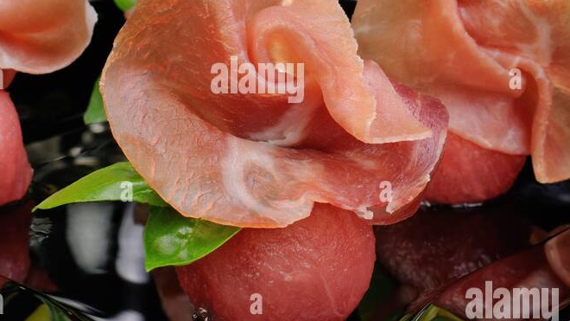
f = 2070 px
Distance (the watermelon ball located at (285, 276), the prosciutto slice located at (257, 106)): 0.03 metres.
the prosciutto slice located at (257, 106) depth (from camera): 0.32 metres.
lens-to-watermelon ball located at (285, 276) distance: 0.32 metres.
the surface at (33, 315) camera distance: 0.32 metres.
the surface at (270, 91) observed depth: 0.32 metres.
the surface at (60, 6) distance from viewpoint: 0.38 metres.
